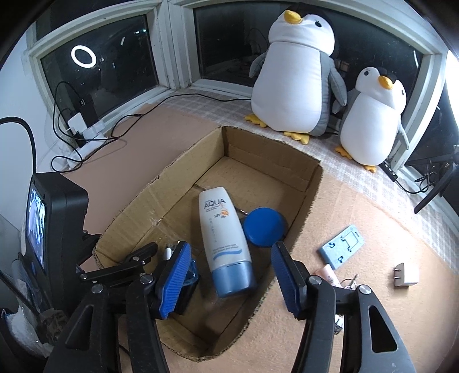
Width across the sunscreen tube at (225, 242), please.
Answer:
4.6 cm, roughly.
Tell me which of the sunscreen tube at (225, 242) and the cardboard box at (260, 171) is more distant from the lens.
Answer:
Farther: the cardboard box
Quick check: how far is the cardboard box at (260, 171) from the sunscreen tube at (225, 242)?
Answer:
The distance is about 14.0 cm.
